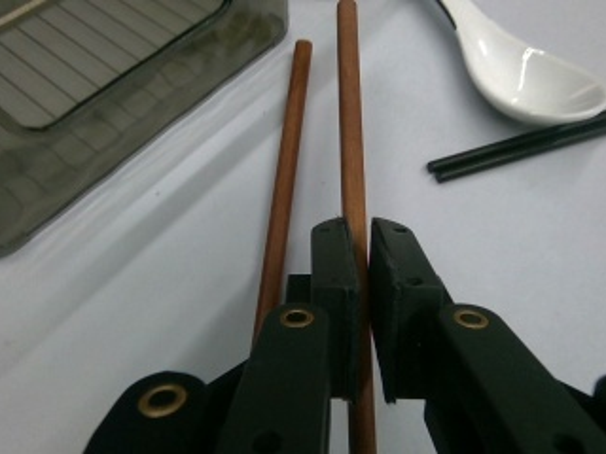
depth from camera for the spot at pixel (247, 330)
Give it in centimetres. 12.8cm
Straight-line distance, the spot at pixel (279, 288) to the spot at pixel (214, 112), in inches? 3.1in
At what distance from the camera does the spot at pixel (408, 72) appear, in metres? 0.178m
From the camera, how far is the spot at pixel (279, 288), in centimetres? 13.2cm
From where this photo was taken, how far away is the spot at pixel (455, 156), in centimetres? 15.3cm
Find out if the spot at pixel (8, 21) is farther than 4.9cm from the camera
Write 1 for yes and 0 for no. 1
